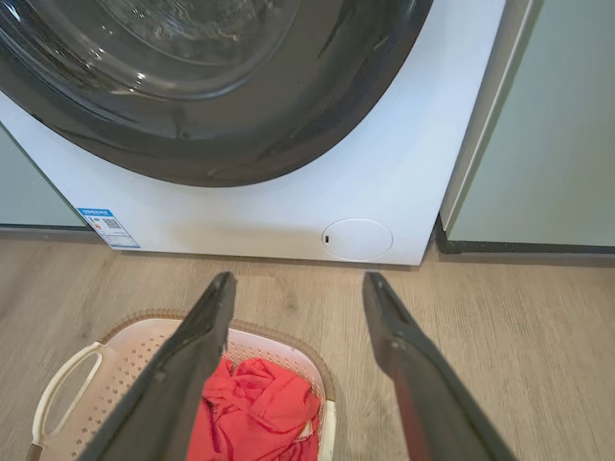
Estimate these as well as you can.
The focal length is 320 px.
the round cover at pixel <357, 240> distance to camera (centimetres)	52.0
sensor-to-pixel <49, 114> distance (centimetres)	34.7
lens-to-pixel <61, 24> distance (centimetres)	30.6
pixel <391, 264> depth (from camera) (centimetres)	59.7
